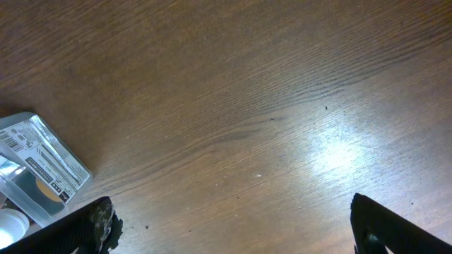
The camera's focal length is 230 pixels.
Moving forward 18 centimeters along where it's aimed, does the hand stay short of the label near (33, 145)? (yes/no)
no
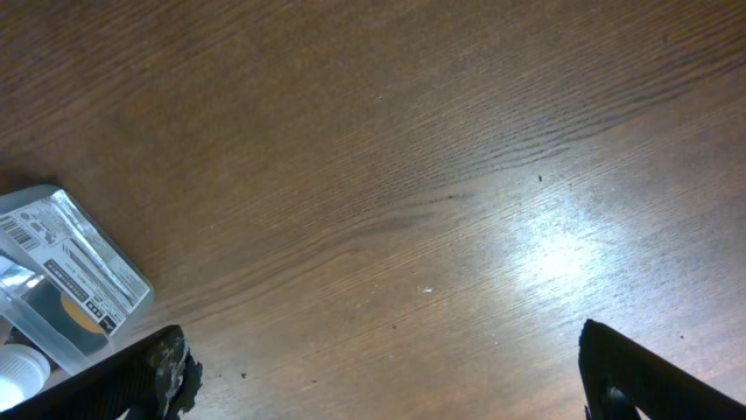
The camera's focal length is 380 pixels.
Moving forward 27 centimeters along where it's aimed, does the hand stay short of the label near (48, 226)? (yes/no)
no
